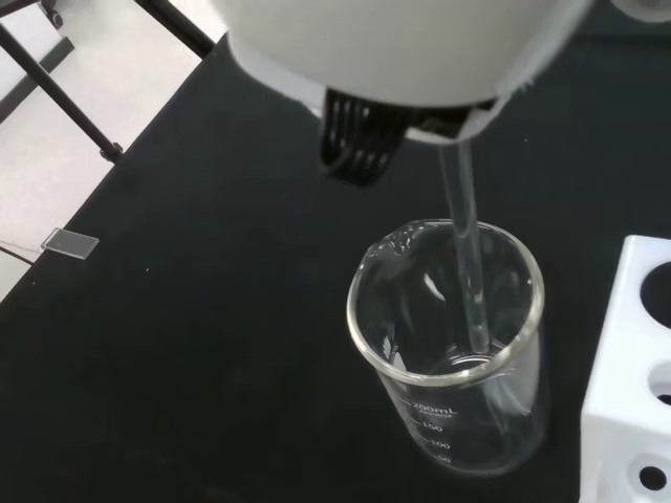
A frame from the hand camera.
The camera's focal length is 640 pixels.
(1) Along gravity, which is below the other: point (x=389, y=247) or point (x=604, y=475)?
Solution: point (x=604, y=475)
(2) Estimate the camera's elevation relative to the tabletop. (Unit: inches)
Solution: 11.0
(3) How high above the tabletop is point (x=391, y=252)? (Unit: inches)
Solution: 3.6
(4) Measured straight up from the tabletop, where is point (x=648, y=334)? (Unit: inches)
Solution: 3.4
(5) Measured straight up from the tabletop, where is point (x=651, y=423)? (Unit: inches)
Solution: 3.4
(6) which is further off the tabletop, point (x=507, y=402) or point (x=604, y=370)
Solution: point (x=604, y=370)
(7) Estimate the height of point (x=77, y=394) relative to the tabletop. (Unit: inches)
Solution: 0.0
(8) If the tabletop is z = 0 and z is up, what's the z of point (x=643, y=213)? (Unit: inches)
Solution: 0.0
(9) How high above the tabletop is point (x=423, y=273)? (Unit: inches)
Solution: 3.1
